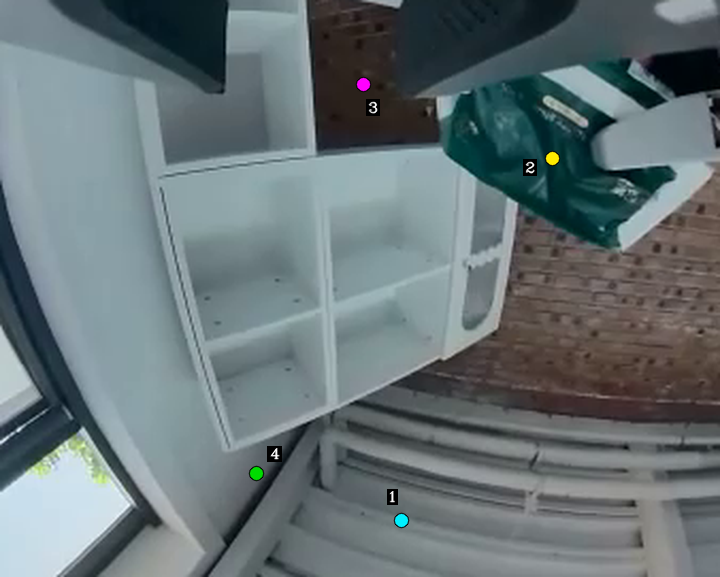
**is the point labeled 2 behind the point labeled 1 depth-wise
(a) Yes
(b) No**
(b) No

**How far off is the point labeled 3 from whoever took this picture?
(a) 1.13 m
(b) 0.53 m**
(a) 1.13 m

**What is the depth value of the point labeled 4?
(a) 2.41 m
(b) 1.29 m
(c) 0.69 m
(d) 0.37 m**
(b) 1.29 m

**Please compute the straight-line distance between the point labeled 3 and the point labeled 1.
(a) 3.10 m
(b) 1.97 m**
(b) 1.97 m

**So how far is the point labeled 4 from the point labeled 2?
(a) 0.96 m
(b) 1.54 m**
(b) 1.54 m

